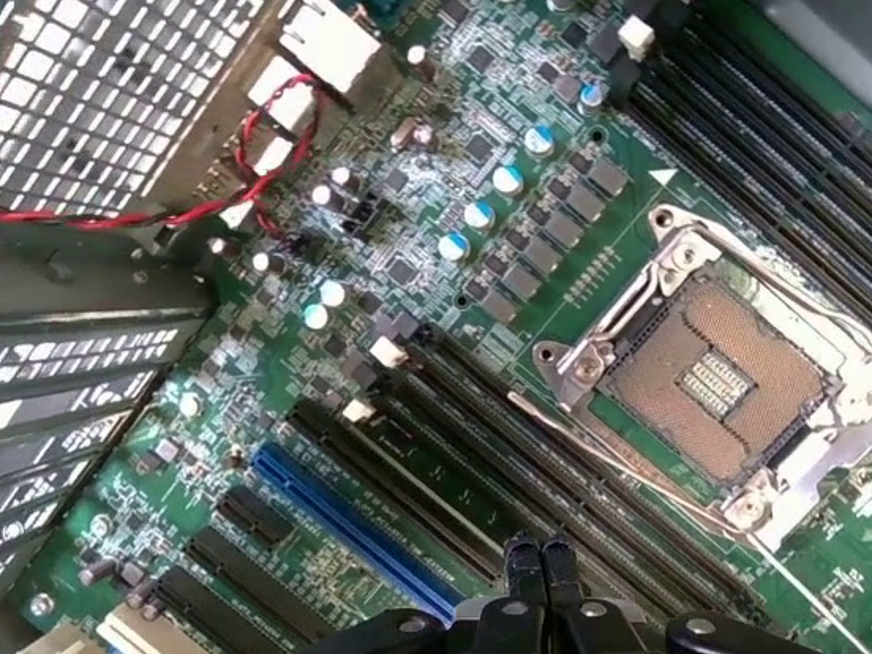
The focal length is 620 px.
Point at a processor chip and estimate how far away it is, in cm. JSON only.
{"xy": [710, 376], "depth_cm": 19.8}
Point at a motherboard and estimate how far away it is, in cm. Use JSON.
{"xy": [664, 318], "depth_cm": 19.5}
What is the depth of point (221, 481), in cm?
21.8
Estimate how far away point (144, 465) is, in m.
0.219
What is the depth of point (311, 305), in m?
0.198
